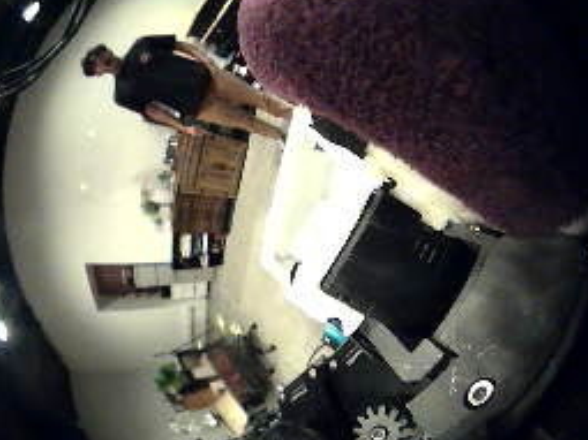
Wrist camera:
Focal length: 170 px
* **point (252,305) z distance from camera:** 208.8 centimetres
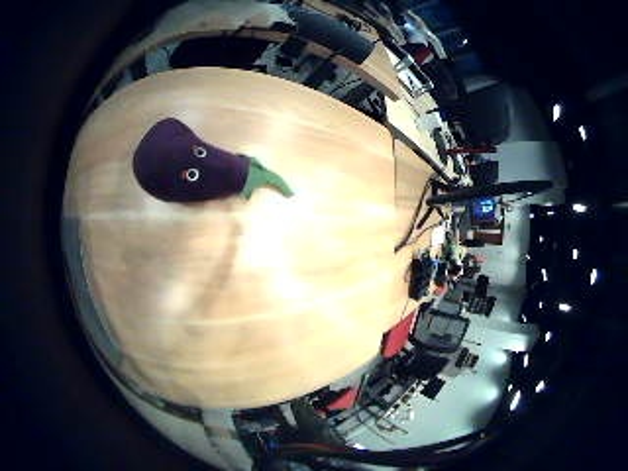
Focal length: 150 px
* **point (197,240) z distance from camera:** 15.2 centimetres
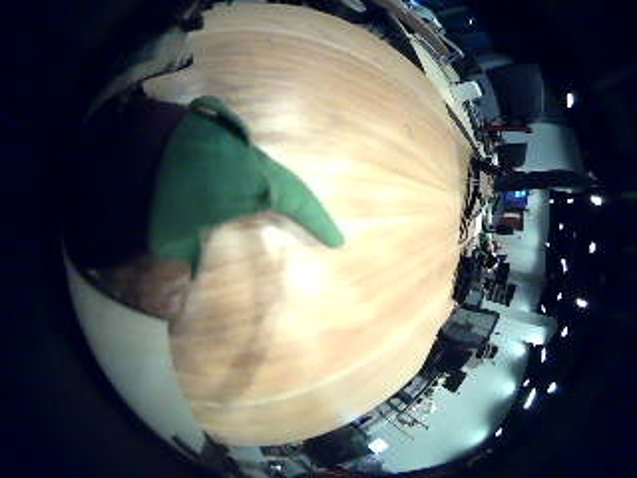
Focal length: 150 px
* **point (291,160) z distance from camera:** 8.1 centimetres
